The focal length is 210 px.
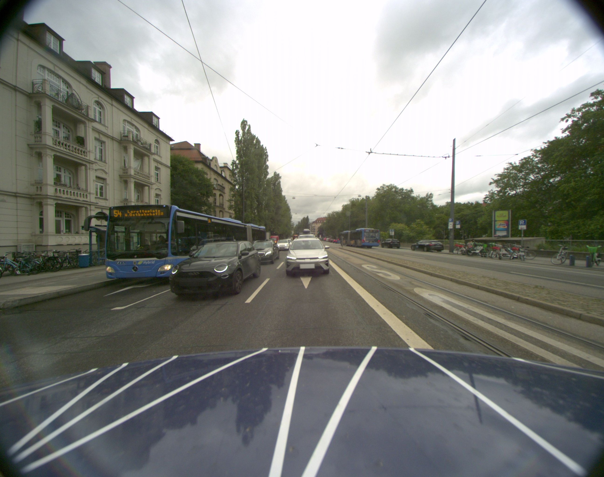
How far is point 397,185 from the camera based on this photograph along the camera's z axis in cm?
6653

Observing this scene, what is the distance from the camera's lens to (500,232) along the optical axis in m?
21.6

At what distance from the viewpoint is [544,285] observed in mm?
6948

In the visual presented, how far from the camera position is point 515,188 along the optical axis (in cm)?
4297

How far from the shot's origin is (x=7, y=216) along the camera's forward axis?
47.9ft

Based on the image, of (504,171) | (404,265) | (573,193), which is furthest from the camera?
(504,171)

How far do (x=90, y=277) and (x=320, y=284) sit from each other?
10421 millimetres

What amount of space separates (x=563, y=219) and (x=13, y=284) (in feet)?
190

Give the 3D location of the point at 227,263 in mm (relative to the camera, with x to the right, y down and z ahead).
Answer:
(-2194, 657, 6136)

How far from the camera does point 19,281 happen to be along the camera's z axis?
9.33 meters

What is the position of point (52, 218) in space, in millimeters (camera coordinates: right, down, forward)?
(-19013, -1689, 16101)

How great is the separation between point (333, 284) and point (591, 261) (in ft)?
49.1

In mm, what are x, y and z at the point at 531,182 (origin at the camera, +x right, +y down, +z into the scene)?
(44000, -11340, 40899)

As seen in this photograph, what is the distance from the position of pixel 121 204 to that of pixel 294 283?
85.0 ft

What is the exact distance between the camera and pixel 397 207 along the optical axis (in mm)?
63680

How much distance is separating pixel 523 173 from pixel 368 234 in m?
39.8

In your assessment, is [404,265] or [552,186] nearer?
[404,265]

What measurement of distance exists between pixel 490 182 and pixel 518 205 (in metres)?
7.55

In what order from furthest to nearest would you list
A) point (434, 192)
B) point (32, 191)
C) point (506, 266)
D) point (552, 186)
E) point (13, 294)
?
1. point (434, 192)
2. point (552, 186)
3. point (32, 191)
4. point (506, 266)
5. point (13, 294)

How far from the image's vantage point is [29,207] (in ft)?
51.6

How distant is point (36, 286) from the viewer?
7964mm

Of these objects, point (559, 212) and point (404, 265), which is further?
point (559, 212)

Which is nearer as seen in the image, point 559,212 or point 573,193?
point 573,193
